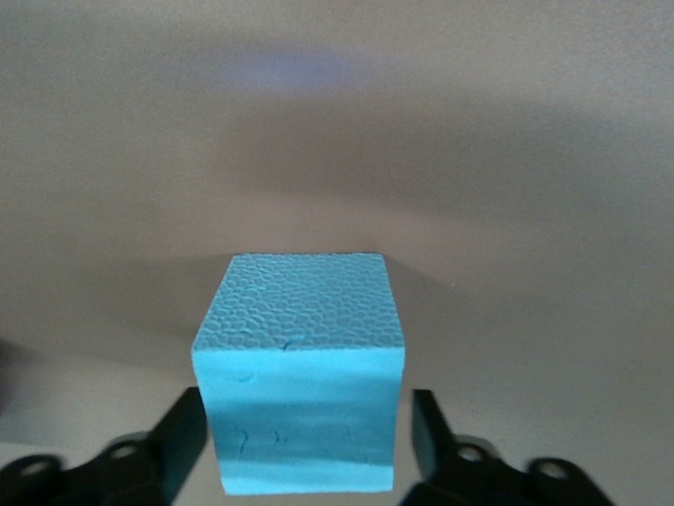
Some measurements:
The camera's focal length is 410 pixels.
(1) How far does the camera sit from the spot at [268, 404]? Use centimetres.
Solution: 11.9 centimetres
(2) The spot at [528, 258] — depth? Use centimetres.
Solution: 16.5 centimetres
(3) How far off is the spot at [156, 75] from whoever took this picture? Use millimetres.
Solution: 133 millimetres
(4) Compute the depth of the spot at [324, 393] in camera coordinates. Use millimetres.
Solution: 117 millimetres
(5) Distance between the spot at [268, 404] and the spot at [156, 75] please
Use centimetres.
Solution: 11.1 centimetres
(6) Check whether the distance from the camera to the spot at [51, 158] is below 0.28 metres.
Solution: Yes
